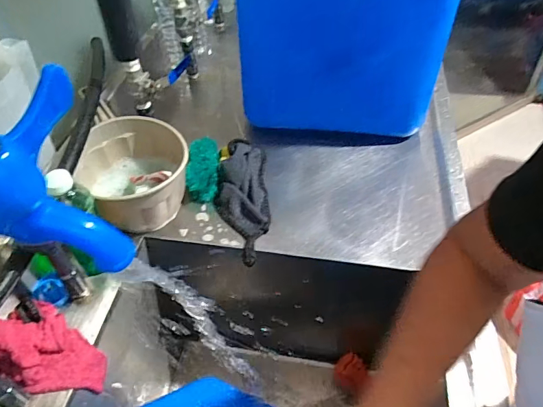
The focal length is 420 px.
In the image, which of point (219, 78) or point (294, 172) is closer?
point (294, 172)

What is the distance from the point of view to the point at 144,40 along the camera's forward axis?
873 mm

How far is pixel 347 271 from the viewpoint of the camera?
2.045ft

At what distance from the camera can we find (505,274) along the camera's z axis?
389 millimetres

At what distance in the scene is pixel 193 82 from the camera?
0.92 meters

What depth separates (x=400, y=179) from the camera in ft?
2.33

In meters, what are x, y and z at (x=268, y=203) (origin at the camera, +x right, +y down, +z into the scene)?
(-0.005, 0.000, 0.664)

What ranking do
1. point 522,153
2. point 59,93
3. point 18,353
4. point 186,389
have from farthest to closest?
point 522,153 → point 186,389 → point 18,353 → point 59,93

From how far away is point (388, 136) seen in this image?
0.77 metres

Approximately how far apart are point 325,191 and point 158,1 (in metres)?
0.49

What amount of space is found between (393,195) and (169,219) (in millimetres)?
356

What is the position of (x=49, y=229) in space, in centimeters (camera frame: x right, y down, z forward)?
(-10.5, 1.2, 19.6)

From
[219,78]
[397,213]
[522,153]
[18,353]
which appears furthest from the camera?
[522,153]

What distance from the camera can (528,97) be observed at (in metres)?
2.19

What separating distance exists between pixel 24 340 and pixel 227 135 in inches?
26.30

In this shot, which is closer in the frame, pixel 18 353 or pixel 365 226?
pixel 18 353

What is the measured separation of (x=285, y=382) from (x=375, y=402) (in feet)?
1.56

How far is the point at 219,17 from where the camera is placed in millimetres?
1064

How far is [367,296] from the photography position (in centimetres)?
67.8

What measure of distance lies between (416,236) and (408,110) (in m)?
0.23

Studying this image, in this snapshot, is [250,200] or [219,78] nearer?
[250,200]

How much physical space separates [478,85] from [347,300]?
2324 mm

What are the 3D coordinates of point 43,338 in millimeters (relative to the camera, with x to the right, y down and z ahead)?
(-274, 162, 497)
